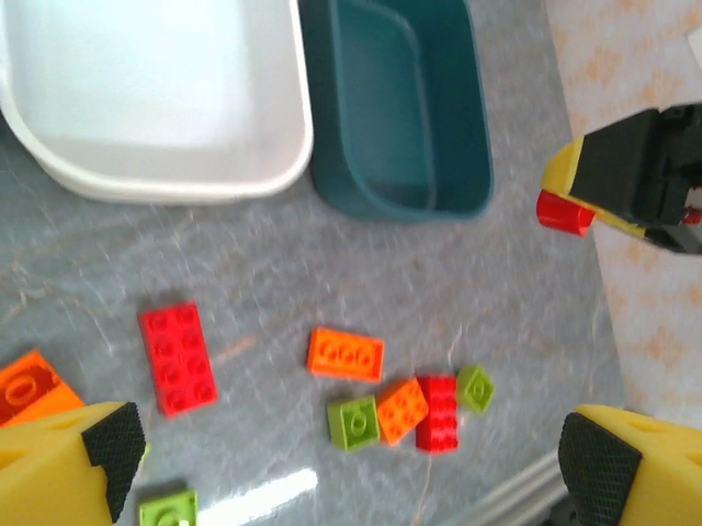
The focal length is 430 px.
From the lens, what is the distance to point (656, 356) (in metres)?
0.606

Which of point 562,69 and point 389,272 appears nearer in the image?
point 389,272

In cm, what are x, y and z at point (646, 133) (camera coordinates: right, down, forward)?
(15.7, -6.8, 22.3)

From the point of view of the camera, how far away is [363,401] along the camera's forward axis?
0.321m

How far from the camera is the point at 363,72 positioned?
402mm

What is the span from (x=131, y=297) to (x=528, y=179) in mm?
470

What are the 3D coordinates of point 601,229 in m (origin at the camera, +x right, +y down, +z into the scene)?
(0.383, -0.052, 0.640)

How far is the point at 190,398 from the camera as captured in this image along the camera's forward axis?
0.846 feet

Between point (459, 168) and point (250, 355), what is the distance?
0.256 metres

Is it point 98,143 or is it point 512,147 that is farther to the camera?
point 512,147

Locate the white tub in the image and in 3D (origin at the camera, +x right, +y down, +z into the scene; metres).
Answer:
(155, 89), at (-0.129, -0.118, 0.290)

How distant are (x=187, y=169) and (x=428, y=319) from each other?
0.245 meters

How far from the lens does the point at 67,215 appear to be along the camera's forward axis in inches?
9.92

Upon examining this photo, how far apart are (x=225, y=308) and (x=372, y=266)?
13.5cm

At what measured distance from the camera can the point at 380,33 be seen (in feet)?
1.383

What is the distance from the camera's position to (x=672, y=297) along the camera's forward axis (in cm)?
58.1

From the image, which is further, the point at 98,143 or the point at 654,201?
the point at 98,143

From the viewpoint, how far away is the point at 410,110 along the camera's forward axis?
42.9 centimetres
